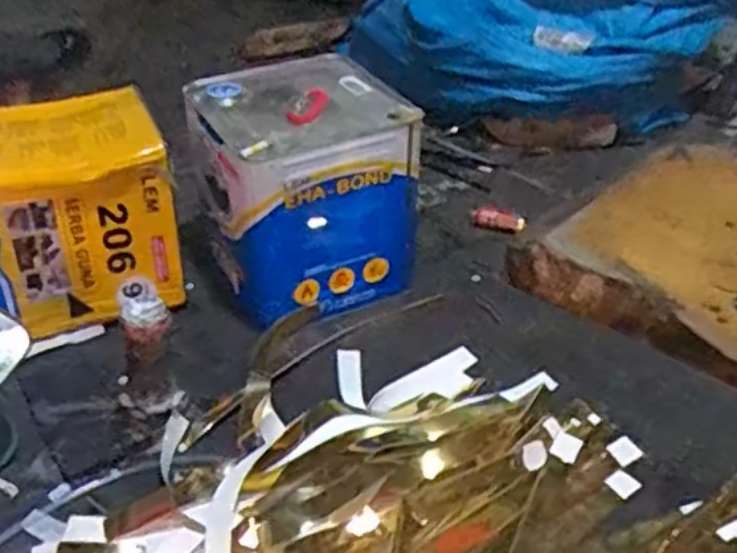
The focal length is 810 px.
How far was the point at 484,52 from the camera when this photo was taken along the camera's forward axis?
4.496 ft

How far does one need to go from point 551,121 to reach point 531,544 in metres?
0.797

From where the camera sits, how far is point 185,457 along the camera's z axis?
33.87 inches

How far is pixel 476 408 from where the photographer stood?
2.985ft

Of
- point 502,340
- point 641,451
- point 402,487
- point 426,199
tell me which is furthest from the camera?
point 426,199

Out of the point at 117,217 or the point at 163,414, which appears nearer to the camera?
the point at 163,414

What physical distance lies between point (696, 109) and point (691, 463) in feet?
2.756

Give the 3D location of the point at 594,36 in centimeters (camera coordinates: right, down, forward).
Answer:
(36.8, -39.1, 132.7)

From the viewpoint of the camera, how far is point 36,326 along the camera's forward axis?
3.105 feet

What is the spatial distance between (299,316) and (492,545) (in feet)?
1.213

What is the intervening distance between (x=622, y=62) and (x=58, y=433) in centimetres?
104.9

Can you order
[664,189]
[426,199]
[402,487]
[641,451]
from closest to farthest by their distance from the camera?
[402,487]
[641,451]
[664,189]
[426,199]

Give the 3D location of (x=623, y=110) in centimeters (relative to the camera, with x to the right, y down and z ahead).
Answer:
(44.1, -28.7, 141.1)

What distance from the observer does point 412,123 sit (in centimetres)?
94.6

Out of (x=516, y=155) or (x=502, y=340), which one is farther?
(x=516, y=155)

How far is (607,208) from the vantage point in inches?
44.07

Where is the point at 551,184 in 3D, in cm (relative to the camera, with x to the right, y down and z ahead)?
(31.7, -16.0, 141.4)

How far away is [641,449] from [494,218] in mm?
439

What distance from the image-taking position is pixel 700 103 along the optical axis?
1485 mm

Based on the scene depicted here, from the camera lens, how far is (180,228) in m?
0.976

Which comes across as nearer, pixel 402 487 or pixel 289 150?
pixel 402 487

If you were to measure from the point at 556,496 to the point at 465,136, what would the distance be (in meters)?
0.731

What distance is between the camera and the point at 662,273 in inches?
41.03
